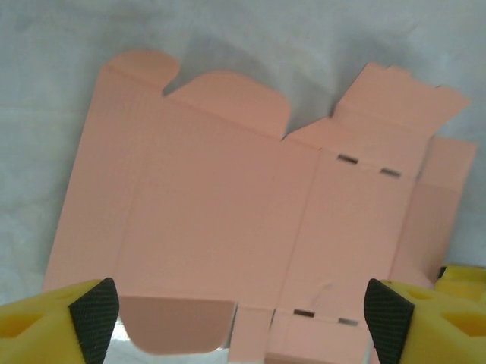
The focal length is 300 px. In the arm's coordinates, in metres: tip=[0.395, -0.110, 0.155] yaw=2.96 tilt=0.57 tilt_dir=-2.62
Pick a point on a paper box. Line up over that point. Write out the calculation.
Paper box: at (228, 205)
Where the gripper would land: (157, 215)
Error right in the image ≈ 0.055 m
Error up in the image ≈ 0.003 m
Image right, in the arm's axes = (cos(yaw), sin(yaw)) = (cos(2.96), sin(2.96)) = (-0.984, 0.181)
Image up, in the arm's axes = (-sin(yaw), cos(yaw)) = (-0.181, -0.984)
Move = error right × image right + error up × image up = 0.055 × (-0.984, 0.181) + 0.003 × (-0.181, -0.984) = (-0.055, 0.007) m
Target = tip + move = (0.395, -0.110) + (-0.055, 0.007) = (0.340, -0.103) m
Length of the move = √((-0.055)² + 0.007²) = 0.055 m
Lined up to begin with (within 0.02 m)? 0.055 ≥ 0.02, so no
